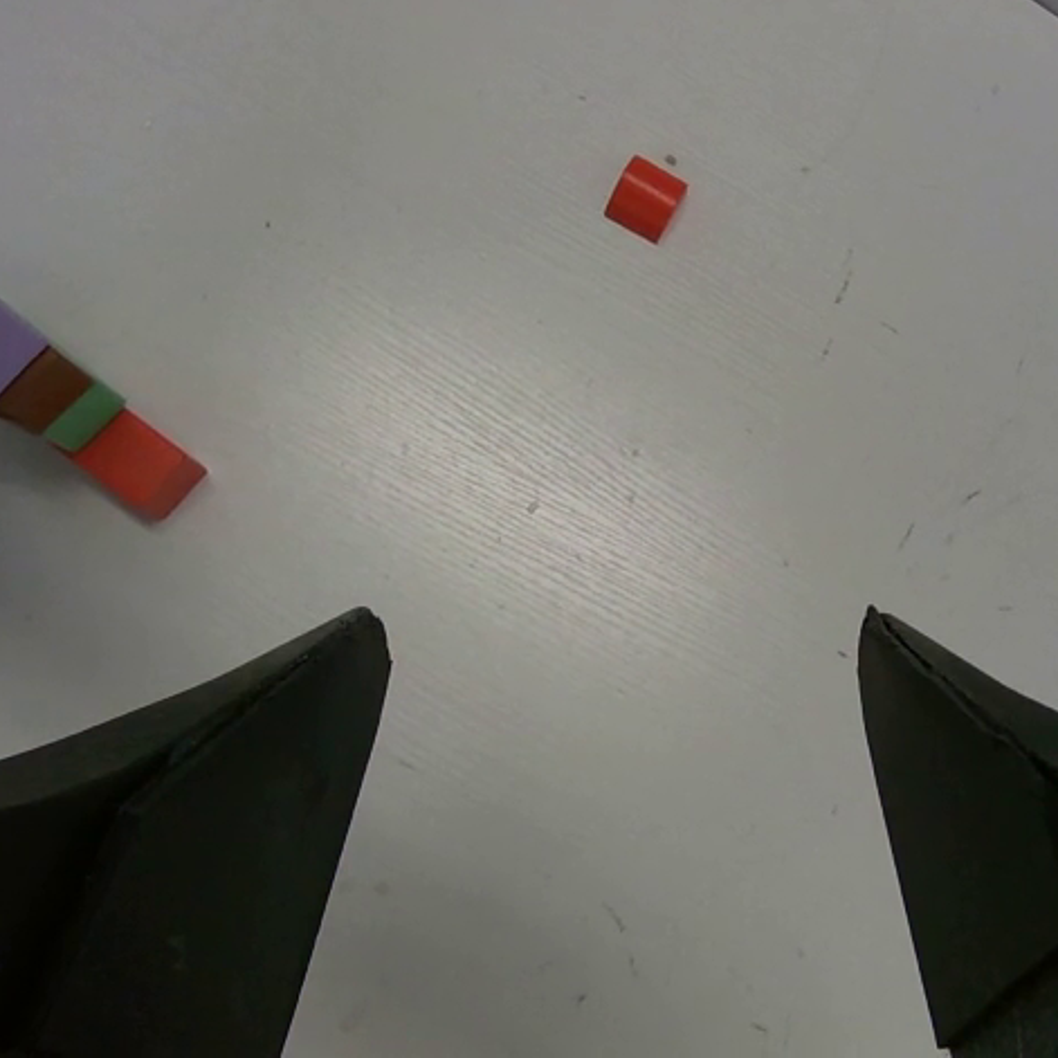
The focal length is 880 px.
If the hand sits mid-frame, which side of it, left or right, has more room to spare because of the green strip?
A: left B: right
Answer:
B
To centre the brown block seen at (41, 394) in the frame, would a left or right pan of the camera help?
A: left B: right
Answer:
A
